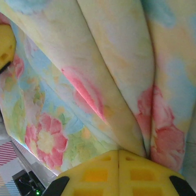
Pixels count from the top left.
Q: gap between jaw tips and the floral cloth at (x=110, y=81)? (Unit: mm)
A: Estimated at 47 mm.
